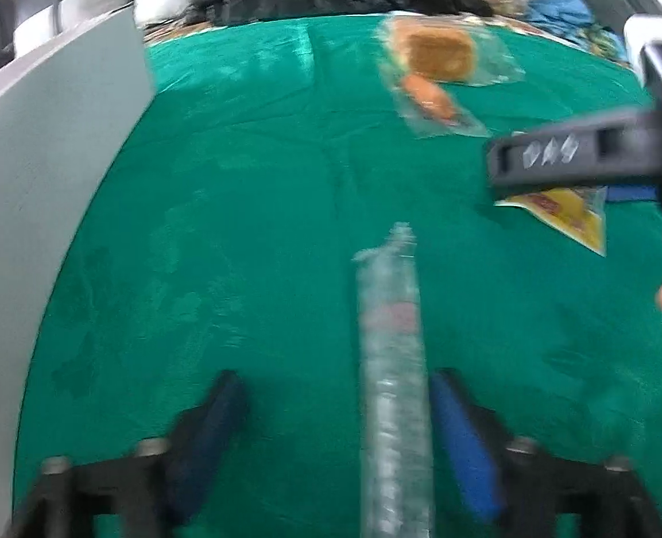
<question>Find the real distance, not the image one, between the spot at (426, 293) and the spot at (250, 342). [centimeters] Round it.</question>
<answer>Approximately 7 centimeters.</answer>
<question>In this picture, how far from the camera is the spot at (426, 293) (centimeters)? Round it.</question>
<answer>Looks like 14 centimeters.</answer>
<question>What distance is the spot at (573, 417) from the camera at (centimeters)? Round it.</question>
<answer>Around 10 centimeters.</answer>
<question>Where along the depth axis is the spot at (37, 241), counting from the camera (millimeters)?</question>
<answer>137 millimeters, roughly.</answer>
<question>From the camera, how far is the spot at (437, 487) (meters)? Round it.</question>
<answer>It's 0.09 meters away.</answer>
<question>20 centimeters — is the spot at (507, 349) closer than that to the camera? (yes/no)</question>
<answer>Yes</answer>
